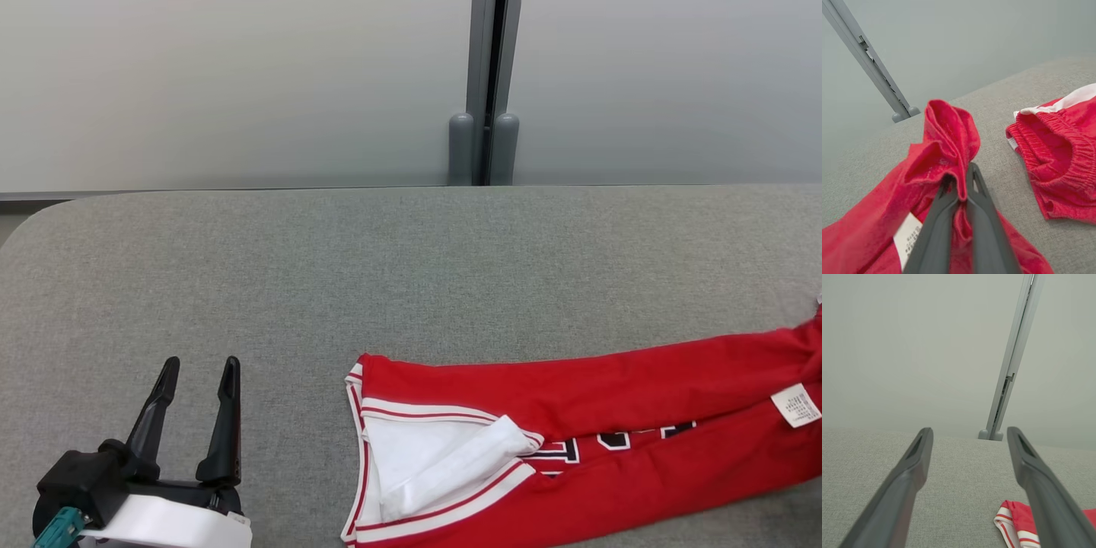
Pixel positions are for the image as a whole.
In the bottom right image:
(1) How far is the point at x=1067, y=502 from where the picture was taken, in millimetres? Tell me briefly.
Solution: 58 millimeters from the camera.
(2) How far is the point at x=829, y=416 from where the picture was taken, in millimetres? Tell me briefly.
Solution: 765 millimeters from the camera.
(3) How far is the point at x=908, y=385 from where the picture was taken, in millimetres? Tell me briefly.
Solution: 738 millimeters from the camera.
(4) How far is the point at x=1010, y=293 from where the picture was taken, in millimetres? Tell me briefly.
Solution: 642 millimeters from the camera.
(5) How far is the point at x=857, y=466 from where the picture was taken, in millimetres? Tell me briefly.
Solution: 318 millimeters from the camera.
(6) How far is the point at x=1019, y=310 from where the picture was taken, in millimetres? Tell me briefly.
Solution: 665 millimeters from the camera.
